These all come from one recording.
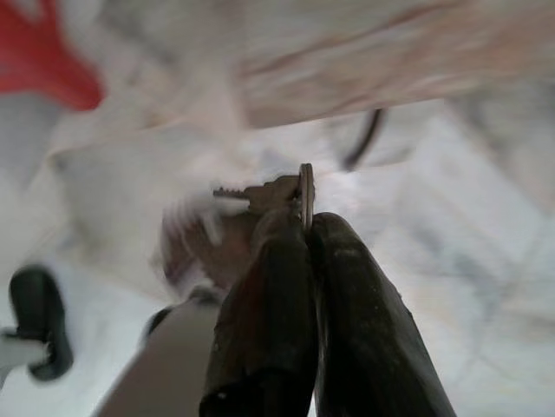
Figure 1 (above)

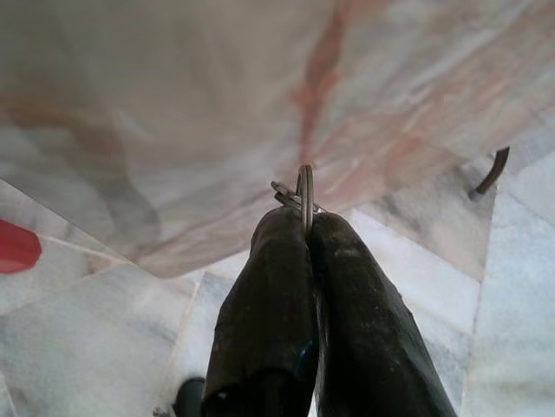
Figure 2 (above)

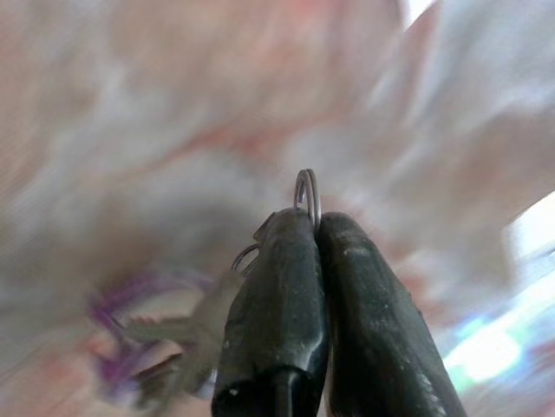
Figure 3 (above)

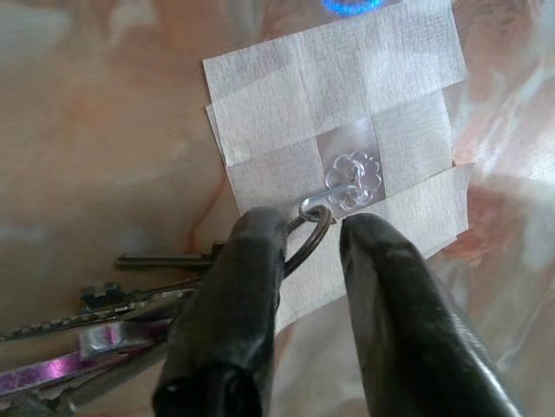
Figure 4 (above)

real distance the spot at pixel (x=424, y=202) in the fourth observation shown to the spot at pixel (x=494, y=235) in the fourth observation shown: 2 inches
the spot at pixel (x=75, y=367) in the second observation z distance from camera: 24 inches
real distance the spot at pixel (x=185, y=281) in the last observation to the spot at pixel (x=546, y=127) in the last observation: 7 inches
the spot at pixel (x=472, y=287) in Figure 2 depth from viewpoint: 30 inches
